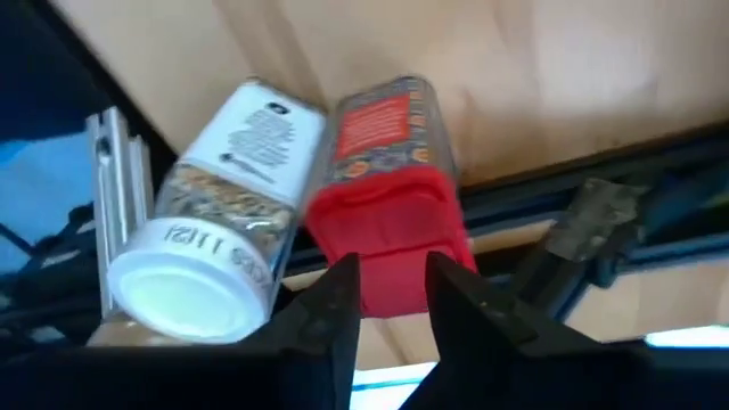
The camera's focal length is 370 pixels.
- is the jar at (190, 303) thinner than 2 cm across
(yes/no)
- No.
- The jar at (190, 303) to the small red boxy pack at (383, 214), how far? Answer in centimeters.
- 7.0 cm.
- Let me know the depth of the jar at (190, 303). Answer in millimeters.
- 121 mm.
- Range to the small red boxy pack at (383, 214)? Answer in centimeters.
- 11.9 cm.
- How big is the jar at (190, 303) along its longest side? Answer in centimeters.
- 11.0 cm.
